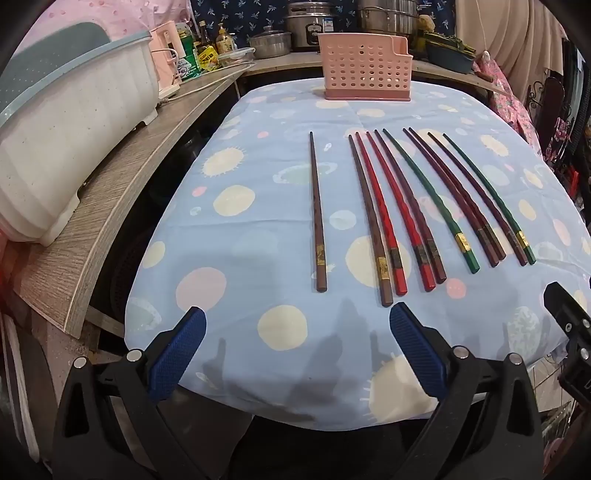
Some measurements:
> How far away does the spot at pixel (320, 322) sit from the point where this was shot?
0.152 m.
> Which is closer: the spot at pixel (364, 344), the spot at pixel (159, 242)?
The spot at pixel (364, 344).
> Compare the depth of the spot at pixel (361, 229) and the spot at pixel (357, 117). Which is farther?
The spot at pixel (357, 117).
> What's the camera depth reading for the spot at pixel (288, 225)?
0.209 m.
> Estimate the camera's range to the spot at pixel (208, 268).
0.192 m.
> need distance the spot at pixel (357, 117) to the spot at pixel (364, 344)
0.335 m.
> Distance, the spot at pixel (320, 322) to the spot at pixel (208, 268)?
0.108 m.
